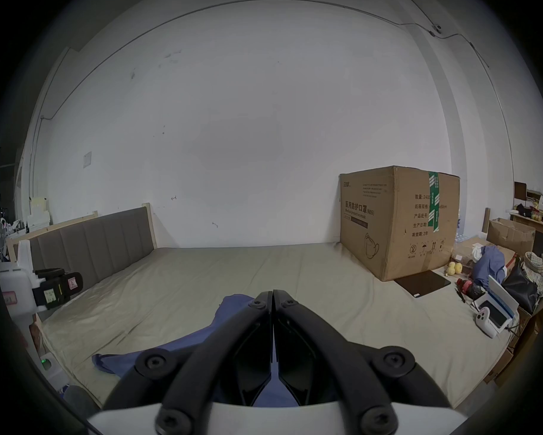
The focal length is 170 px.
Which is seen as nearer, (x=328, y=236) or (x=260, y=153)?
(x=260, y=153)

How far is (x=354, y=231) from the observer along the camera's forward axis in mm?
942

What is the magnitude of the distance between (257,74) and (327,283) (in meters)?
1.447

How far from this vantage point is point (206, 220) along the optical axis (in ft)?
3.939

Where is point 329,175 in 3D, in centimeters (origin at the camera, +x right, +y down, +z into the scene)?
(40.4, -29.4, 111.9)

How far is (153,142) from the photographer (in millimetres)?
1096

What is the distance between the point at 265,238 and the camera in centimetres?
120.9

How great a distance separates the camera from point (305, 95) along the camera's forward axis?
1.000 metres

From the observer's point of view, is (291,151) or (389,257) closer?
(389,257)

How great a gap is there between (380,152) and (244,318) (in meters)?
1.400

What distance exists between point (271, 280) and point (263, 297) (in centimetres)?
67.0

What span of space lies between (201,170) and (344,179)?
101.8cm

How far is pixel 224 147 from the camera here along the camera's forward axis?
1101mm

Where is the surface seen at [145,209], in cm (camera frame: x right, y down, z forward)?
(-102.2, -6.9, 112.9)

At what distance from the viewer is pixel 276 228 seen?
47.09 inches

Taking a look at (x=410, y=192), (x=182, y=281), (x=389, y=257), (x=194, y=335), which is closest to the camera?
(x=194, y=335)

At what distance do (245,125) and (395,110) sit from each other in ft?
4.075

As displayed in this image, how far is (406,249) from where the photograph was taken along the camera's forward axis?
575 mm

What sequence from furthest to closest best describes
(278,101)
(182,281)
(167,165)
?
(167,165), (278,101), (182,281)

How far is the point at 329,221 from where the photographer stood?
118.1 centimetres

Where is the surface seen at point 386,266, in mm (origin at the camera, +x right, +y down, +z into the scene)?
(496, 209, 600)

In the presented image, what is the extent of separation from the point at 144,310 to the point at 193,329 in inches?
9.89
